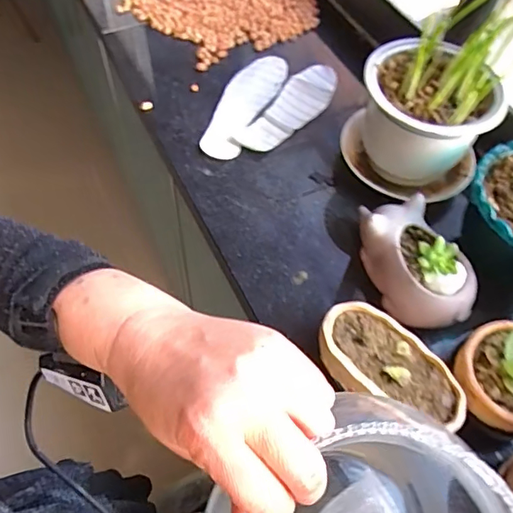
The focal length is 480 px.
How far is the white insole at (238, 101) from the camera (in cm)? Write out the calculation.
Opposite edges: (275, 55), (210, 157)
True size ≈ 17.5 cm
Apparent size = sqrt((275 - 210)^2 + (157 - 55)^2) = 121 px
Depth = focal length * true size / apparent size = 480 * 17.5 / 121 = 69.4 cm
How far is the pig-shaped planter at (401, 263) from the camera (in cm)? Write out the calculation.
Opposite edges: (388, 204), (447, 326)
True size ≈ 14.2 cm
Apparent size = sqrt((447 - 388)^2 + (326 - 204)^2) = 136 px
Depth = focal length * true size / apparent size = 480 * 14.2 / 136 = 50.1 cm
